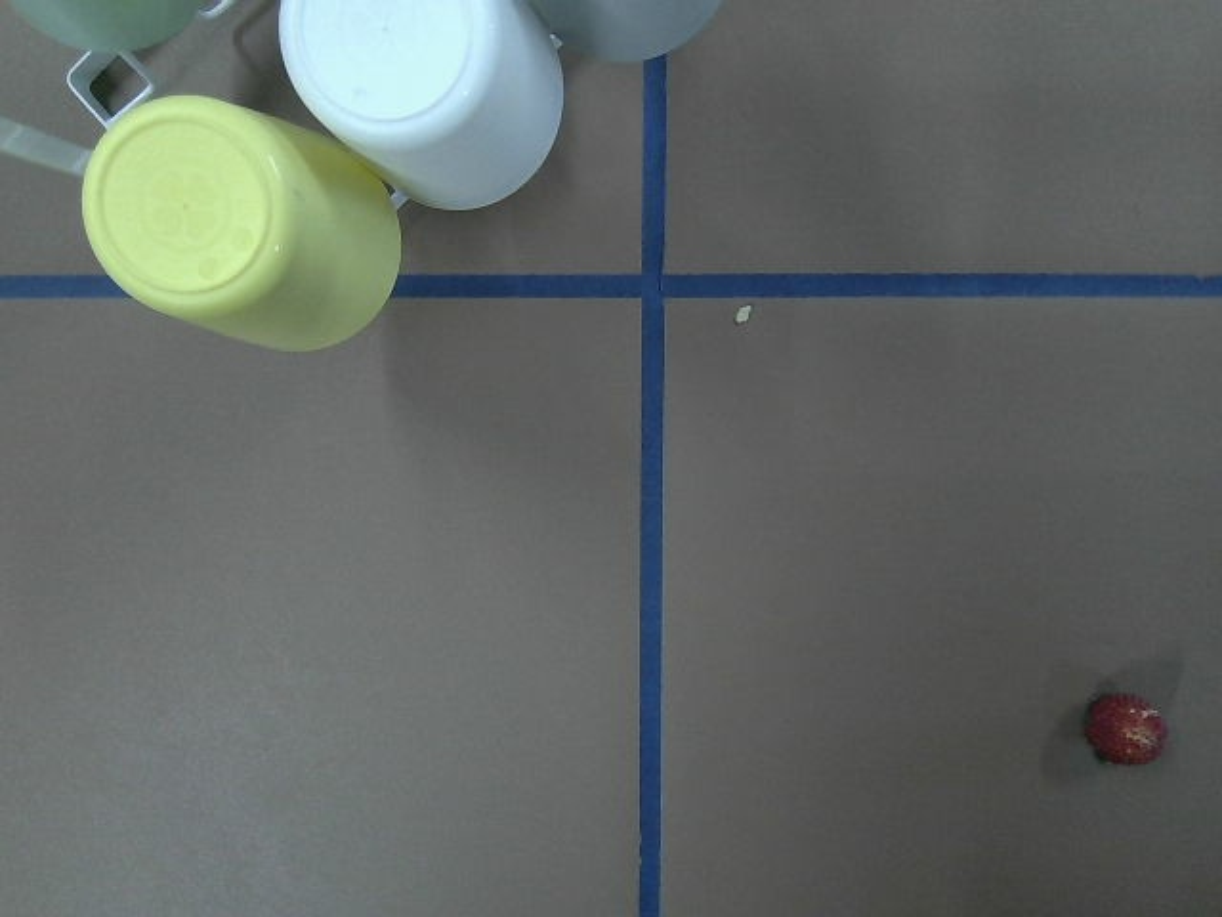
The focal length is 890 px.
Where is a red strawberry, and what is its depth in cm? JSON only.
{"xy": [1127, 730], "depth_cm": 37.1}
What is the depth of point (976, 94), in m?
0.370
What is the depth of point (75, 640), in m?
0.407
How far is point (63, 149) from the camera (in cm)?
29.6
